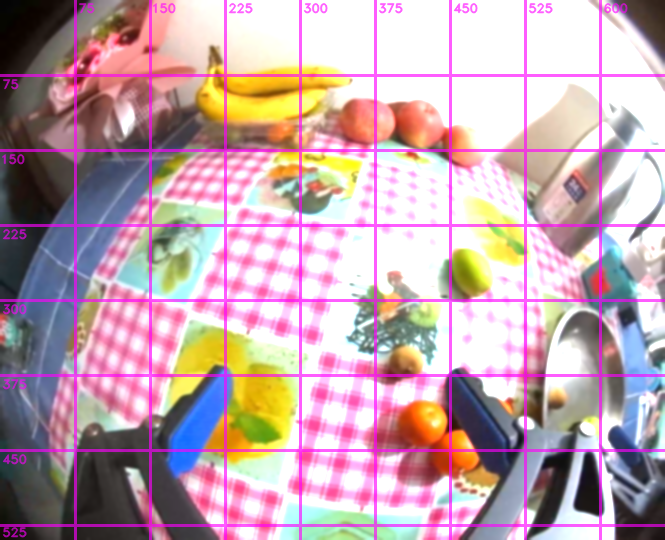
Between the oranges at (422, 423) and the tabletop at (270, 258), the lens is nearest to the oranges.
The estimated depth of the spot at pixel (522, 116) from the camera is 26 cm.
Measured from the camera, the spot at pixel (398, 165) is 31 cm away.
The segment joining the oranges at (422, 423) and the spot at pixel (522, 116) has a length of 47 cm.
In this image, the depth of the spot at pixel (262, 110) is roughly 25 cm.
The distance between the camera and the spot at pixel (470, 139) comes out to 29 cm.
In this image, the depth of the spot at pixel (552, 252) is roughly 28 cm.
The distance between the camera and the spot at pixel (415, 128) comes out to 30 cm.
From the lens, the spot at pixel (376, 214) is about 26 cm away.
